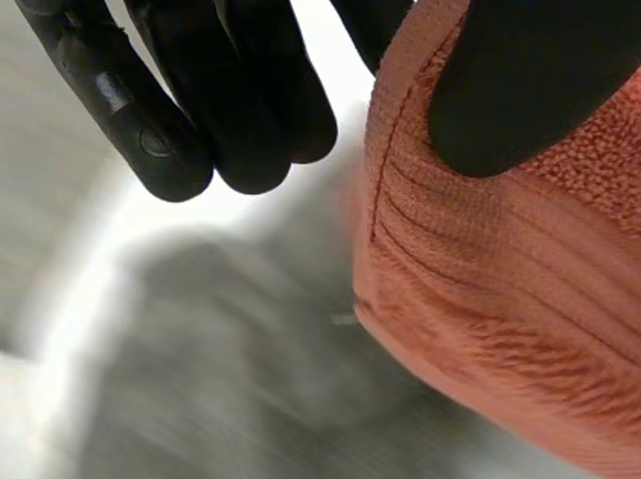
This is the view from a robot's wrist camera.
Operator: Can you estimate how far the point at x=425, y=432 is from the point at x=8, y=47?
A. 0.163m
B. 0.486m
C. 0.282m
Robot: B
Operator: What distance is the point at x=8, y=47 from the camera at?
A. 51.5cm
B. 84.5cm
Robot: A
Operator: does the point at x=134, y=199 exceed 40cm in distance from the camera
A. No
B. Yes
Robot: B
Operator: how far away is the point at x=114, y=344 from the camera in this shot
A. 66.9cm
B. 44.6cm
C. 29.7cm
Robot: B
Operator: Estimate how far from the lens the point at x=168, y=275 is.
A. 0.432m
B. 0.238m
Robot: A
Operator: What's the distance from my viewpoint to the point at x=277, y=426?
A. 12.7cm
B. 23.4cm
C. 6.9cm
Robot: B
